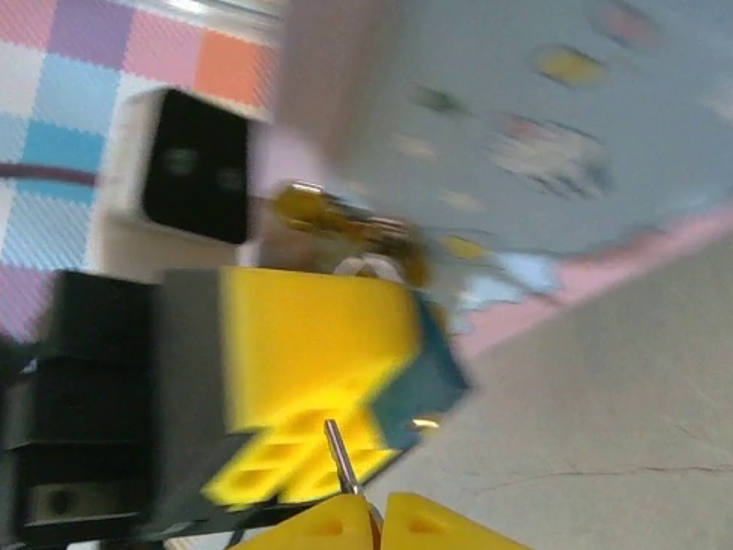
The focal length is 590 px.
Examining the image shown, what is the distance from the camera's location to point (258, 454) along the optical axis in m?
0.119

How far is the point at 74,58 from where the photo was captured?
2.408 feet

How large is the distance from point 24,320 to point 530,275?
704 mm

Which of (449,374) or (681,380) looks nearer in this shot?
(449,374)

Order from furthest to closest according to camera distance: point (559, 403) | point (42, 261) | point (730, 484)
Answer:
point (42, 261) > point (559, 403) > point (730, 484)

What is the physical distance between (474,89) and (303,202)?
0.051m

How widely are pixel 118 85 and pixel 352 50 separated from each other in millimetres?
762

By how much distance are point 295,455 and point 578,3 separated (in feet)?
0.328

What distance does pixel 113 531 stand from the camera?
14.6 centimetres

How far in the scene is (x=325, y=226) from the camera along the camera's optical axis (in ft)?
0.419

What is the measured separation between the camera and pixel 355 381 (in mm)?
115

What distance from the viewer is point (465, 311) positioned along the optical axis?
142mm

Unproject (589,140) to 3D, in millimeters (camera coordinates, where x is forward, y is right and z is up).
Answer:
(83, 31, 19)

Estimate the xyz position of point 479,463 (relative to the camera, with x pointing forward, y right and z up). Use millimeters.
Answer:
(242, 47, -78)

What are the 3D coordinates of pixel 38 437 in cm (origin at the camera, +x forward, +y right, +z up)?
(13.4, -7.6, -3.8)

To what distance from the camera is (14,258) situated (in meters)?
0.682

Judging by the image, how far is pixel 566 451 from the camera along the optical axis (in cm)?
19.1

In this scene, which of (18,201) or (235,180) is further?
(18,201)

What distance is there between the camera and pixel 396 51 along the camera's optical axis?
0.259 ft

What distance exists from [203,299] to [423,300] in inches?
1.87

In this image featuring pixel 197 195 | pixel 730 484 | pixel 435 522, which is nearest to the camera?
pixel 435 522

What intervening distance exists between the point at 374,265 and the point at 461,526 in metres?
0.062

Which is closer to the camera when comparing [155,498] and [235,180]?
[155,498]
